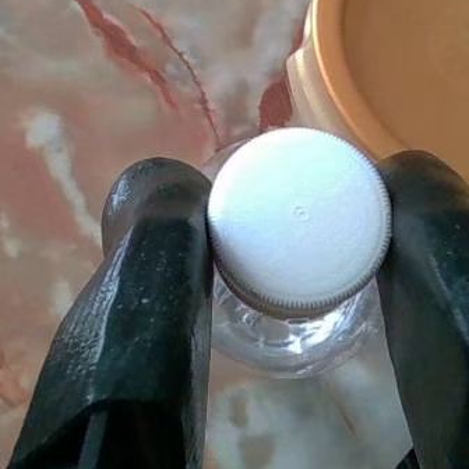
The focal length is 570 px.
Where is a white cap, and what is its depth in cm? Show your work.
Position in the image: (299, 208)
Edges: (299, 129), (299, 316)
Size in pixels = 316 − 129 = 187 px
Physical size ≈ 2.9 cm
Distance = focal length × physical size / size in pixels = 570 × 2.9 / 187 = 8.8 cm
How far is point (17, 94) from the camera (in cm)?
23.7
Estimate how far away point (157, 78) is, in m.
0.246
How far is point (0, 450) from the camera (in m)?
0.197
